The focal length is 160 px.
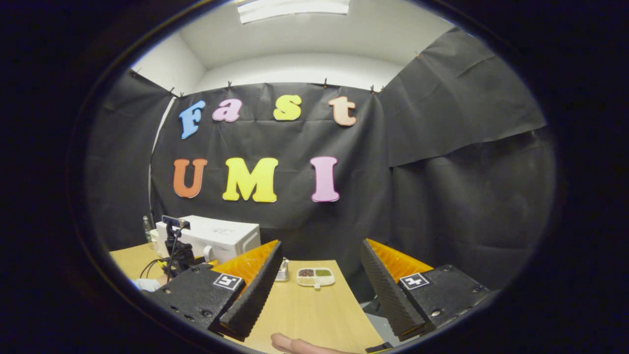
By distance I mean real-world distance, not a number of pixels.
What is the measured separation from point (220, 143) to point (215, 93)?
0.539m

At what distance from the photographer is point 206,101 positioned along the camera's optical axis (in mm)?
860

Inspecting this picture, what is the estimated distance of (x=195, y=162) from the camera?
831 mm

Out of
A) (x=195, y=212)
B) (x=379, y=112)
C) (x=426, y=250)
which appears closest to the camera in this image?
(x=426, y=250)

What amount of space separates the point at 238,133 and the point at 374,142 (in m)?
0.924

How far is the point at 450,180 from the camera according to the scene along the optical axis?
457mm

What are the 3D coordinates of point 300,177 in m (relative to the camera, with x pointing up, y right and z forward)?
(0.024, -0.095, 0.935)

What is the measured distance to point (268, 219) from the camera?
890mm

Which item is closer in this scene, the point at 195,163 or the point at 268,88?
the point at 195,163

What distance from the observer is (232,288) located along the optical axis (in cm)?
5.7

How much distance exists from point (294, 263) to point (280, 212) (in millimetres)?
348

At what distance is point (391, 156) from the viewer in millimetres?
887

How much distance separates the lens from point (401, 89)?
0.712 m

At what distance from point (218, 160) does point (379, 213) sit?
1115 mm

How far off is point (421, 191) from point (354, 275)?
0.769 meters

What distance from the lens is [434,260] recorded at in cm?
45.5

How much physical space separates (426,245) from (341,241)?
521 mm

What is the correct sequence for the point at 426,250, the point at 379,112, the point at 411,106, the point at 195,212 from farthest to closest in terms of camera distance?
1. the point at 379,112
2. the point at 195,212
3. the point at 411,106
4. the point at 426,250

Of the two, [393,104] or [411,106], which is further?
[393,104]

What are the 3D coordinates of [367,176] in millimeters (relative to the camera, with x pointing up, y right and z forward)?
(32, 324, 938)

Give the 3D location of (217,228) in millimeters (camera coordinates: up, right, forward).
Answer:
(-229, -411, 537)

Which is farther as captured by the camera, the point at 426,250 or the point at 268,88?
the point at 268,88

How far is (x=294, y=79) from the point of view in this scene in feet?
3.529
